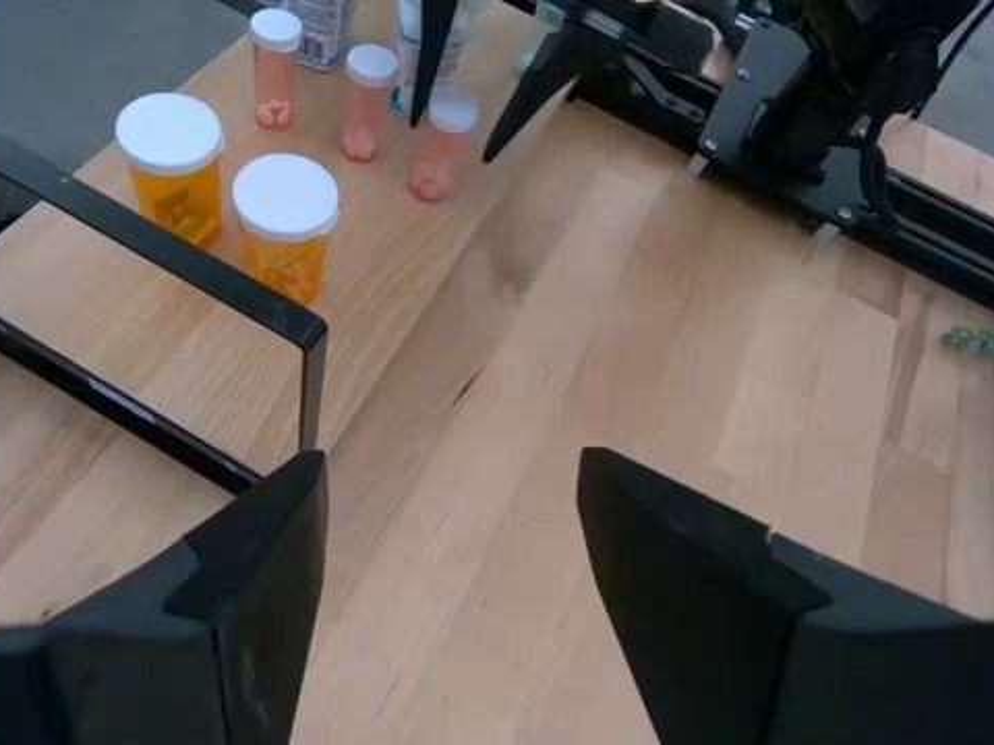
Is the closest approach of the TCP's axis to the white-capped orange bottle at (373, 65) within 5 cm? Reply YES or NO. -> NO.
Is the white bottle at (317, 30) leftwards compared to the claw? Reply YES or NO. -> YES.
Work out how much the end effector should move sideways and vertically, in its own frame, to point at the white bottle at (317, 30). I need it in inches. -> 2.5 in to the left, 4.1 in up.
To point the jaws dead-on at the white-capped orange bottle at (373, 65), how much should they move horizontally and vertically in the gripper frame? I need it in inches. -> 1.1 in to the left, 3.2 in up.
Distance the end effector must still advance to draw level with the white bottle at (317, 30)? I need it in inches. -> About 13.5 in.
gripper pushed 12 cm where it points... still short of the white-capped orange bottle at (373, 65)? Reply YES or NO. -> YES.
